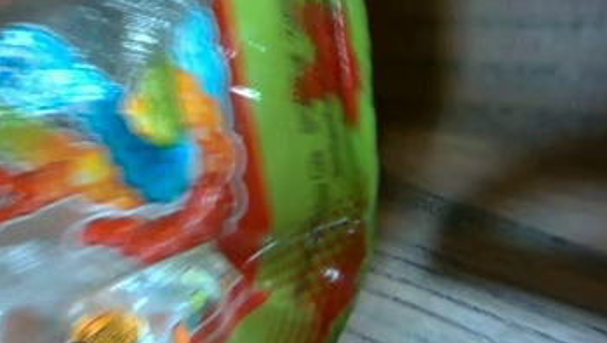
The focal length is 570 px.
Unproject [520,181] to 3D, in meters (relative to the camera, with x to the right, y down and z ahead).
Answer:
(0.035, 0.002, 0.100)

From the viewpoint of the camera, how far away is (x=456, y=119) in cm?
10.1

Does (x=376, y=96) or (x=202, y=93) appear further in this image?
(x=376, y=96)

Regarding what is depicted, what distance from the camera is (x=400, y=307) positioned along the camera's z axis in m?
0.12

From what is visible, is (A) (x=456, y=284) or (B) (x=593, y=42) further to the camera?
(A) (x=456, y=284)

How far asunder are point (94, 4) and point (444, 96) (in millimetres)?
67

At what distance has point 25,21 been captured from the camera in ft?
0.33

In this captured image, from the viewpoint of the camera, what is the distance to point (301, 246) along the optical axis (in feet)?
0.30

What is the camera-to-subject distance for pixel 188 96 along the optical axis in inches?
3.32

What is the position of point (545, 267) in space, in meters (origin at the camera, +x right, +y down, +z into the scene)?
(0.040, 0.016, 0.102)

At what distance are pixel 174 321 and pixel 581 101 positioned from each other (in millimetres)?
75

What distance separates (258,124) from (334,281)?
0.03 metres

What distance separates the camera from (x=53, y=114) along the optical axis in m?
0.10

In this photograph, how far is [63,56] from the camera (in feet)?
0.33

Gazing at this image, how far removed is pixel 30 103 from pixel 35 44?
1.1 centimetres

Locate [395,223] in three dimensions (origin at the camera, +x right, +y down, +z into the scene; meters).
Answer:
(0.017, 0.010, 0.113)

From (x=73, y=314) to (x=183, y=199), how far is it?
0.117 feet

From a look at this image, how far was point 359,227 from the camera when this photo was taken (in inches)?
3.71

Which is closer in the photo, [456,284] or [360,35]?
[360,35]

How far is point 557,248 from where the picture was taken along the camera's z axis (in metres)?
0.10

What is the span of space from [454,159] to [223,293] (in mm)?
46
